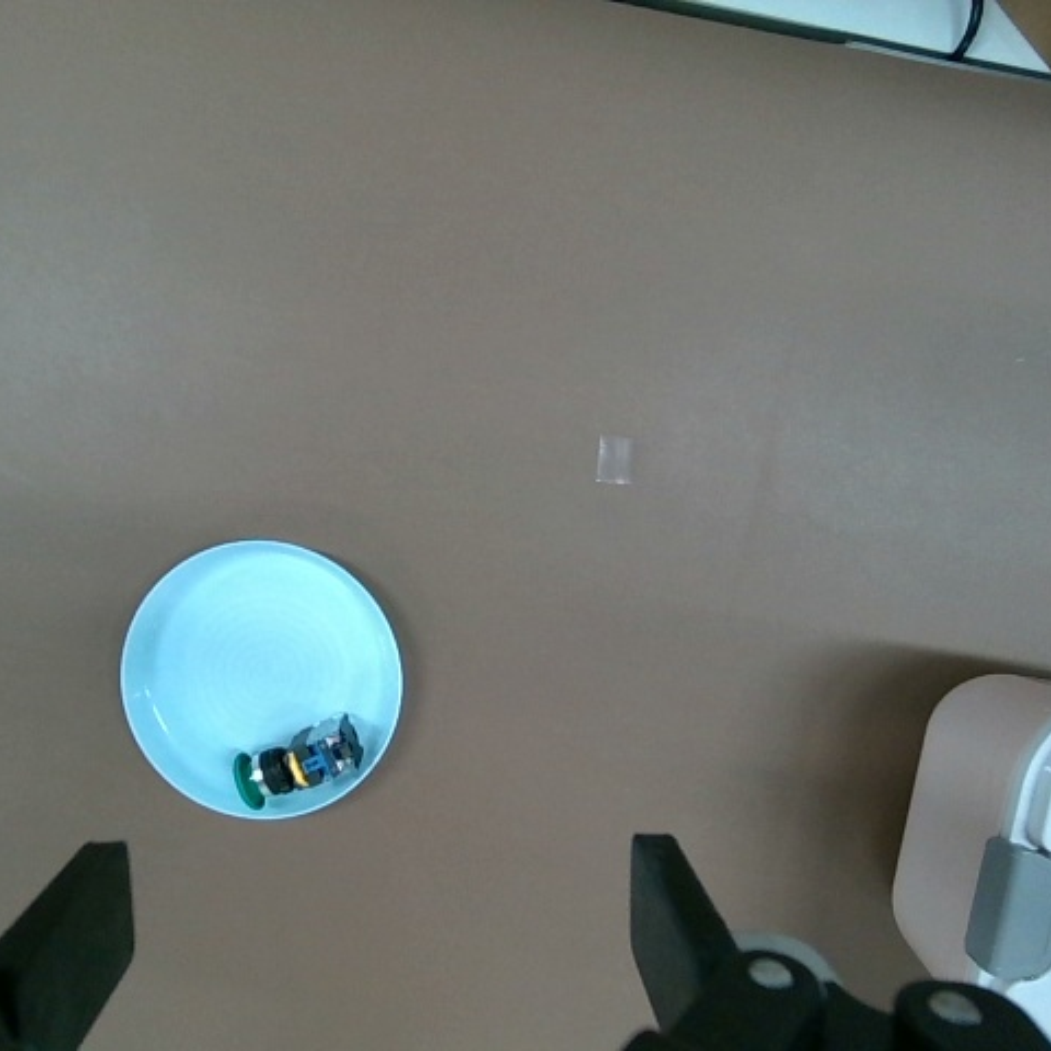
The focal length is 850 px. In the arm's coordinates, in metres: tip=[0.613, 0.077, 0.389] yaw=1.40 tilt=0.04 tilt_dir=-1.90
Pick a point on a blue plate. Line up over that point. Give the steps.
Blue plate: pixel (202, 633)
Where the gripper would land: (450, 580)
Offset right in the picture ~ -0.166 m
Offset up in the picture ~ -0.034 m
Picture right, in the arm's axes = (cos(yaw), sin(yaw)) = (cos(1.40), sin(1.40)) = (0.170, 0.985)
Picture up, in the arm's axes = (-sin(yaw), cos(yaw)) = (-0.985, 0.170)
Move = offset right * picture right + offset up * picture up = -0.166 * (0.170, 0.985) + (-0.034) * (-0.985, 0.170) = (0.005, -0.169) m
Target = tip + move = (0.613, 0.077) + (0.005, -0.169) = (0.618, -0.092) m
Distance to move = sqrt(0.005**2 + (-0.169)**2) = 0.169 m
Lined up to begin with (within 0.02 m)? 0.169 >= 0.02, so no
